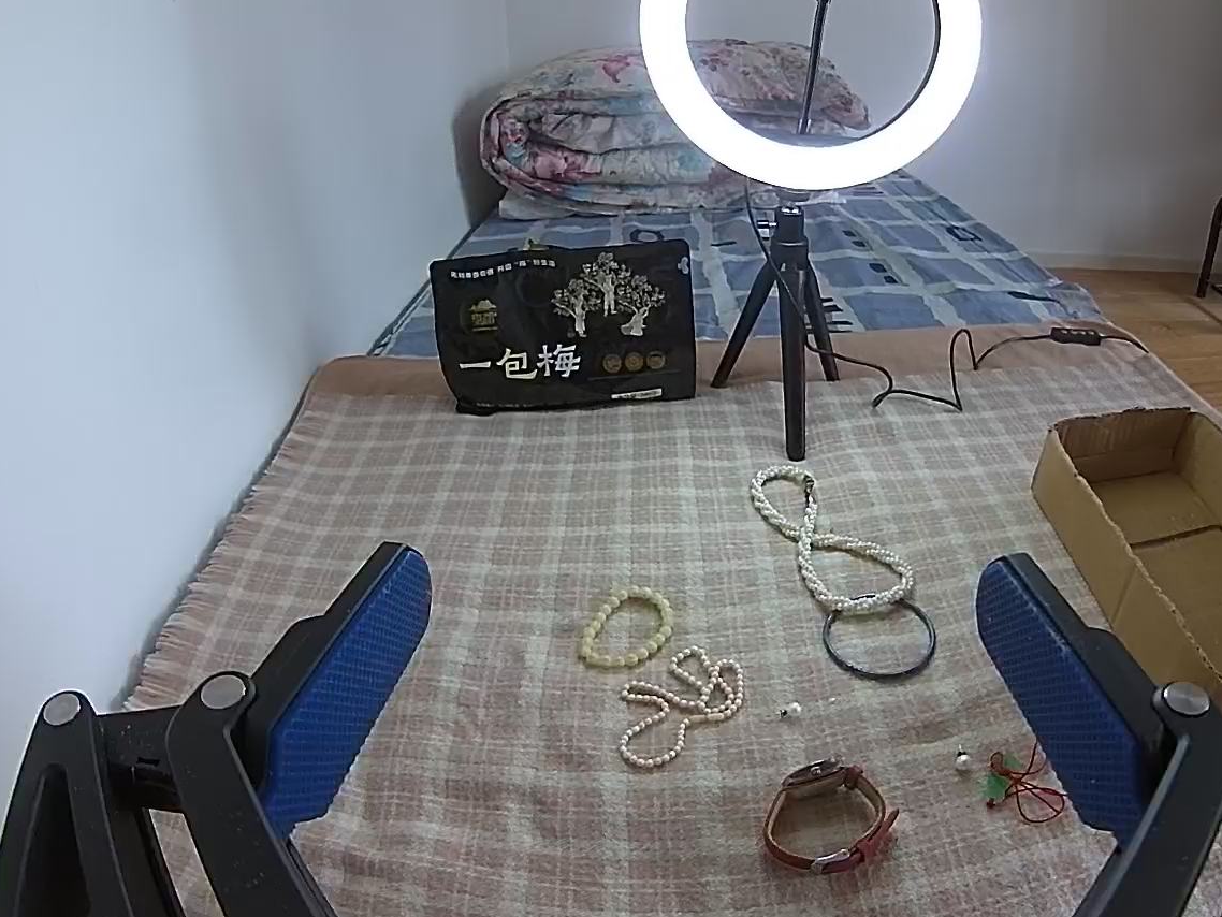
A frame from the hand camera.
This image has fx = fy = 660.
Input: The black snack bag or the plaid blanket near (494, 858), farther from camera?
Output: I think the black snack bag.
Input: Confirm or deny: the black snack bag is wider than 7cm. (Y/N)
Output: Y.
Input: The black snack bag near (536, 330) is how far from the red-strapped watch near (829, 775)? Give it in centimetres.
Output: About 43.9cm.
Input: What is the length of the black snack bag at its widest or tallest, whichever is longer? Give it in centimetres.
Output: I'd say 23.6cm.
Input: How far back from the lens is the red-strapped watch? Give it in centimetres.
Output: About 27.2cm.
